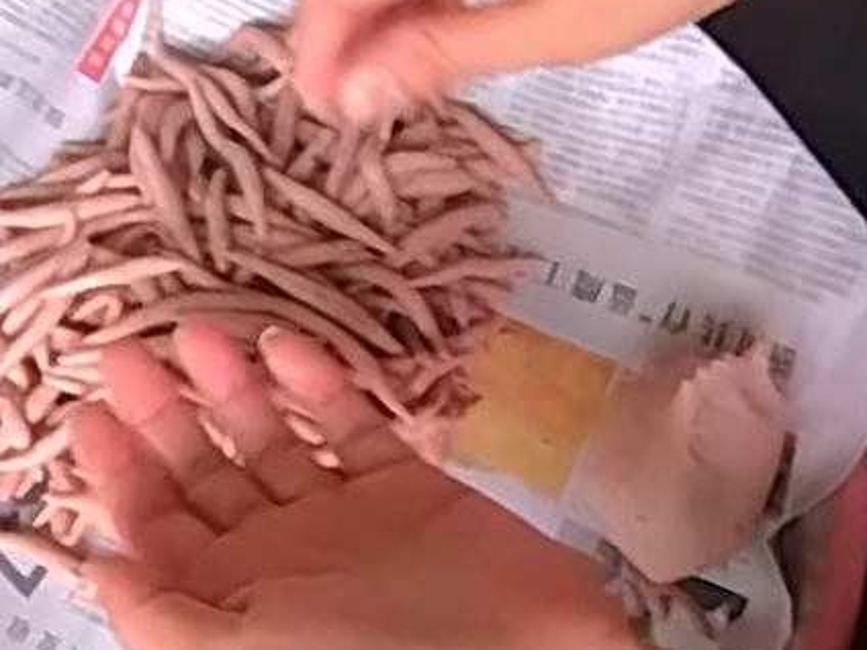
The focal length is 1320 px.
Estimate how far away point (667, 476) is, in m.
0.358
